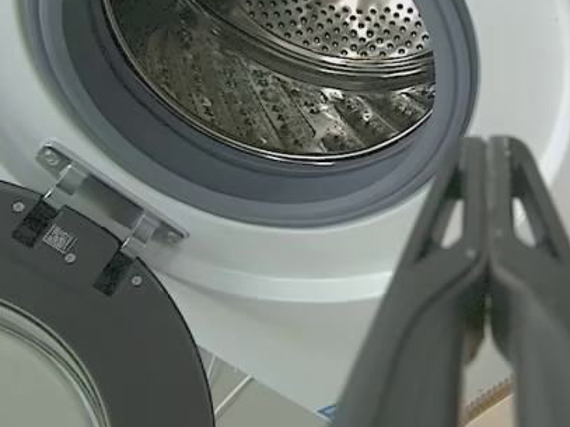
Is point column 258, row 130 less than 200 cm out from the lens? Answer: Yes
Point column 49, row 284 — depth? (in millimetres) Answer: 629 mm
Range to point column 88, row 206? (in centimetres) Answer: 67.2 cm
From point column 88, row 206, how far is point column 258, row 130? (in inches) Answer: 6.9 in
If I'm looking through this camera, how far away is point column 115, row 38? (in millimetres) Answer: 649 mm
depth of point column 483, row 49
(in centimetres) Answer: 47.7 cm
